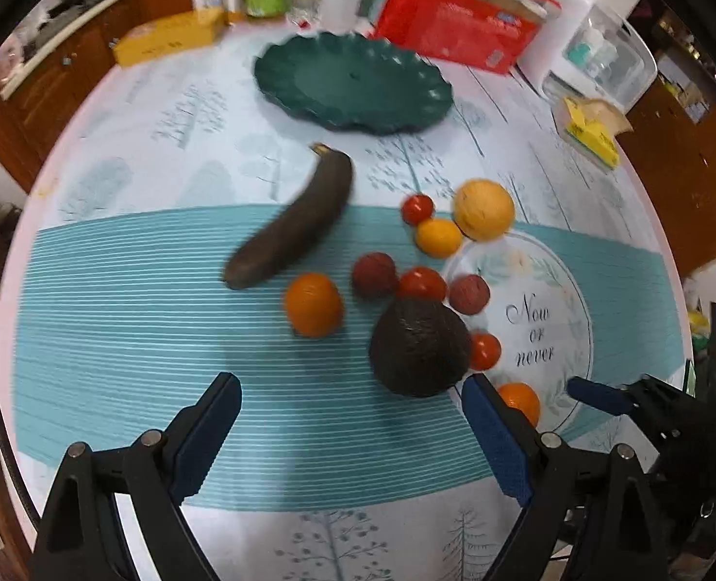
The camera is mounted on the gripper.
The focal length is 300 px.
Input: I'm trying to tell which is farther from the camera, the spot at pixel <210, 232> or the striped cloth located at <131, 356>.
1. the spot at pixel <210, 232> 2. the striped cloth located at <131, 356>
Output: 1. the spot at pixel <210, 232>
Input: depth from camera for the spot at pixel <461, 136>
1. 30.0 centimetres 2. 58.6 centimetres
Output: 1. 30.0 centimetres
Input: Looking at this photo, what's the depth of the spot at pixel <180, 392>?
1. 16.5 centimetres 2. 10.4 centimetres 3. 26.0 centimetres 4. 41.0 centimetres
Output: 1. 16.5 centimetres
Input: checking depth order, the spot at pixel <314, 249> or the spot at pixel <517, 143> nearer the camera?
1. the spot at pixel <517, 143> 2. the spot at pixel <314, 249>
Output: 2. the spot at pixel <314, 249>
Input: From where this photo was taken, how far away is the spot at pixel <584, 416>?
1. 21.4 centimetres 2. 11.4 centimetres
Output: 1. 21.4 centimetres
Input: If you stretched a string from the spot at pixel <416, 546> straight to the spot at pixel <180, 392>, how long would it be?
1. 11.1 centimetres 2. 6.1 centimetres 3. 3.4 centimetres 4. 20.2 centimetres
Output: 4. 20.2 centimetres
